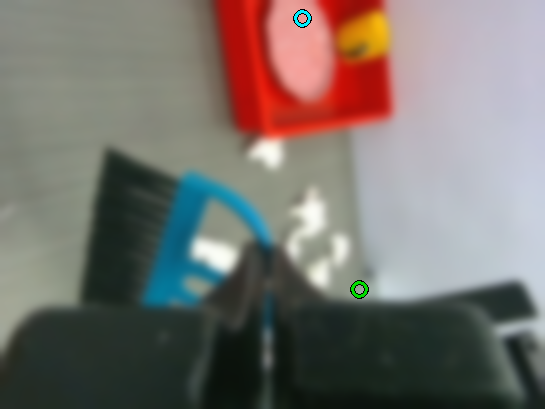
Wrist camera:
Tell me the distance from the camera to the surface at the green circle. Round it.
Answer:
Maybe 0.85m.
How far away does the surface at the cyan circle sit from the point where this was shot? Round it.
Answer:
That's 0.62m.
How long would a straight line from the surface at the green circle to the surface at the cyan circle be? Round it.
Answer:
Looks like 0.63m.
